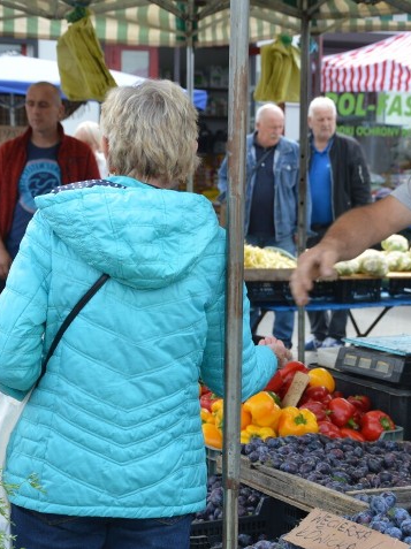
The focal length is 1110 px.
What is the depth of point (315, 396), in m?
4.977
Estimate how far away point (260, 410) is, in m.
4.641
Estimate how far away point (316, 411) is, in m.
4.812
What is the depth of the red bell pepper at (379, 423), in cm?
467.6
